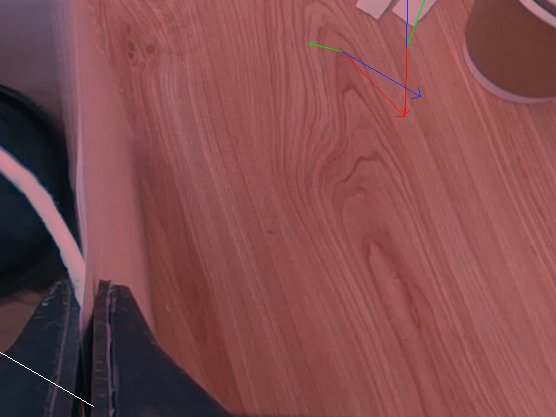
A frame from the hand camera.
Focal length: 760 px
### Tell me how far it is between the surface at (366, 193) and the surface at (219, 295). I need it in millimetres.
92

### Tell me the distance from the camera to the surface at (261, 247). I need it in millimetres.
396

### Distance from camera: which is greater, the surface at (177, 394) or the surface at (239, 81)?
surface at (239, 81)

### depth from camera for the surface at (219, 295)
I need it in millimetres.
387

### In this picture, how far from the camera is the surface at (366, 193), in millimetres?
408

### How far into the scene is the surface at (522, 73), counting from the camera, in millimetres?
390

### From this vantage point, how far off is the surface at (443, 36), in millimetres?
436

